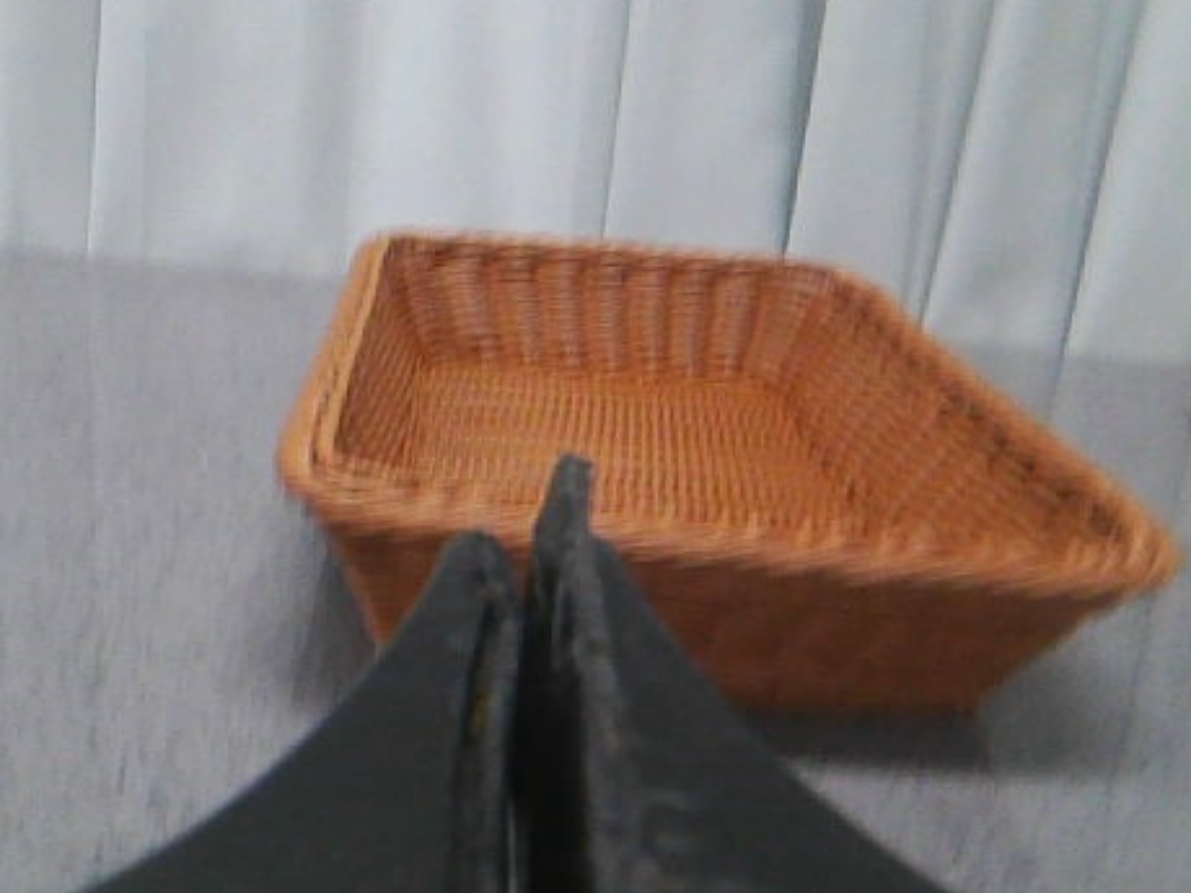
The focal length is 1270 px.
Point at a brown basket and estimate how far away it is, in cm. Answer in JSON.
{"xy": [868, 480], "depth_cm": 48.8}
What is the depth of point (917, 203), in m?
0.791
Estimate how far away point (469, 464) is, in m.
0.496
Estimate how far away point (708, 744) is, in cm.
8.2
